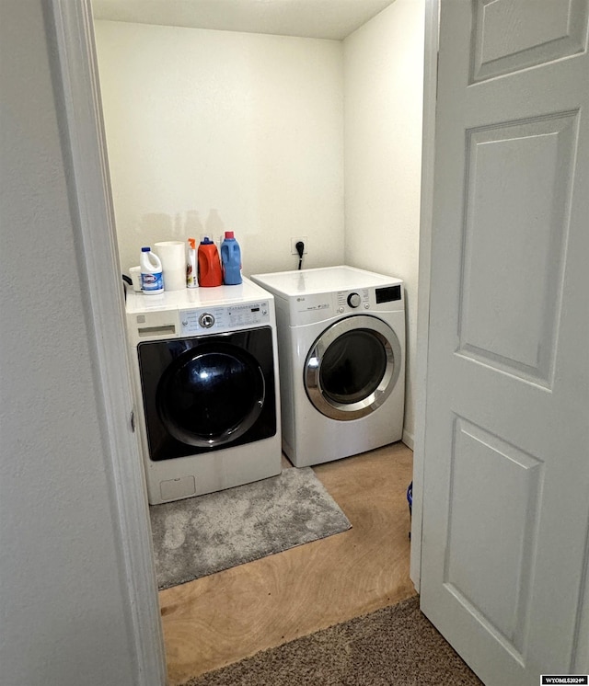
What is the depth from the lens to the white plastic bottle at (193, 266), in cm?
259.4
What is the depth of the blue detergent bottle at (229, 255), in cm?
264.3
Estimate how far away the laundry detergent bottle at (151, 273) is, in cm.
243.9
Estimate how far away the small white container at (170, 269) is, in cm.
250.6
